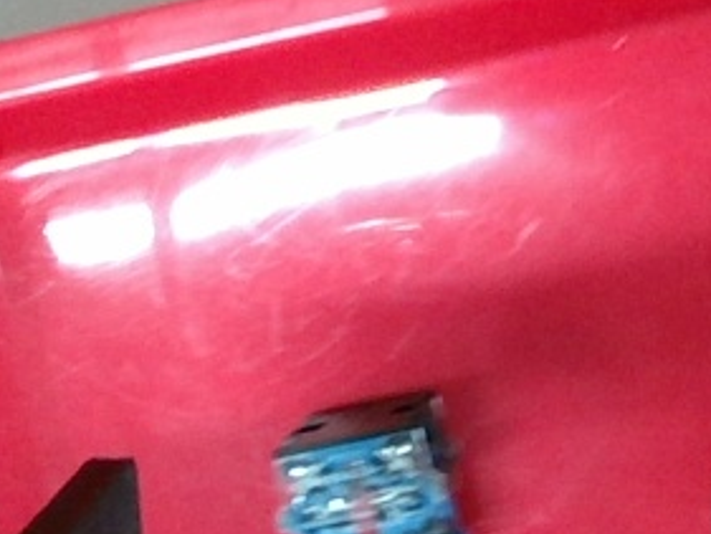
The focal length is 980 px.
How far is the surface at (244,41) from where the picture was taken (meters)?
About 0.201m
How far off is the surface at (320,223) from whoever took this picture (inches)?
About 9.3in
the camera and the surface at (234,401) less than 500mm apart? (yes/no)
Yes
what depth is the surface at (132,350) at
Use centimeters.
About 25.3cm
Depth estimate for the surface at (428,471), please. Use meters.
About 0.212m
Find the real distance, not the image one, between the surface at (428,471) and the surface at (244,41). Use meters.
About 0.097m
